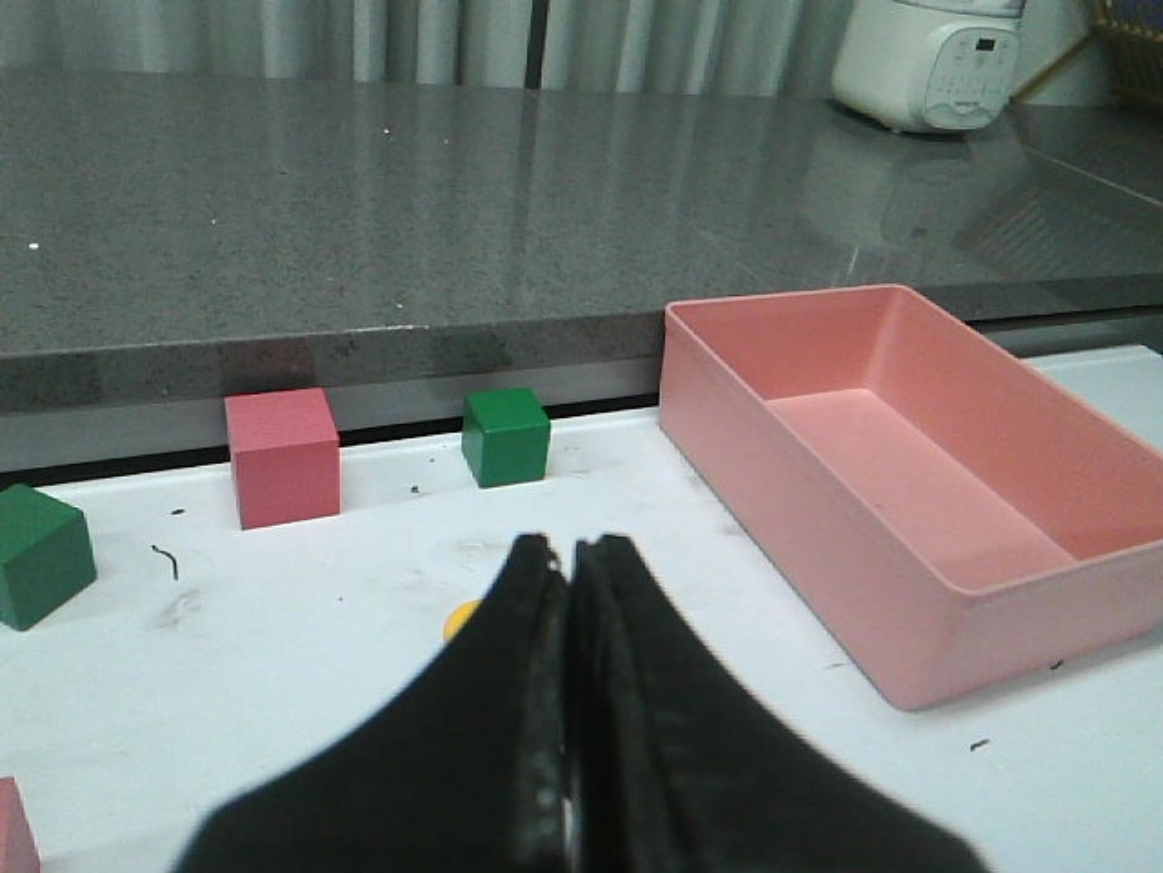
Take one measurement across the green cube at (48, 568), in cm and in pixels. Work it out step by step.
Real size ~ 6.2 cm
Opposite edges: (48, 497), (48, 613)
Apparent size = 613 - 497 = 116 px
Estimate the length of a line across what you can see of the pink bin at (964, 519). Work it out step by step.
Real size ~ 32.0 cm
Opposite edges: (788, 292), (1083, 649)
Apparent size = sqrt((1083 - 788)**2 + (649 - 292)**2) = 463 px
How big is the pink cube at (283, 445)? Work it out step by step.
Real size ~ 8.4 cm
Opposite edges: (278, 391), (292, 521)
Apparent size = sqrt((292 - 278)**2 + (521 - 391)**2) = 131 px
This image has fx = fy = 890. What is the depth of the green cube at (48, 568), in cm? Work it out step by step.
Depth = focal length * real size / apparent size = 890 * 6.2 / 116 = 47.6 cm
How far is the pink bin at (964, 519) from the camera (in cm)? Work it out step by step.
Depth = focal length * real size / apparent size = 890 * 32.0 / 463 = 61.5 cm
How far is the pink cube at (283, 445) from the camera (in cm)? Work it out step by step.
Depth = focal length * real size / apparent size = 890 * 8.4 / 131 = 57.1 cm
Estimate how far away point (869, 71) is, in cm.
124.4
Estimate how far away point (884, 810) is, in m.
0.063
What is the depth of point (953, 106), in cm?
121.9
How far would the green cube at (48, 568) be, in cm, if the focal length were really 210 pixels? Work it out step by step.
Depth = focal length * real size / apparent size = 210 * 6.2 / 116 = 11.2 cm
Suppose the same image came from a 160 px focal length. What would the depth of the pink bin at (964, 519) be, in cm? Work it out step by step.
Depth = focal length * real size / apparent size = 160 * 32.0 / 463 = 11.1 cm
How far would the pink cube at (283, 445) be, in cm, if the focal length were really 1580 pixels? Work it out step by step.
Depth = focal length * real size / apparent size = 1580 * 8.4 / 131 = 101.3 cm
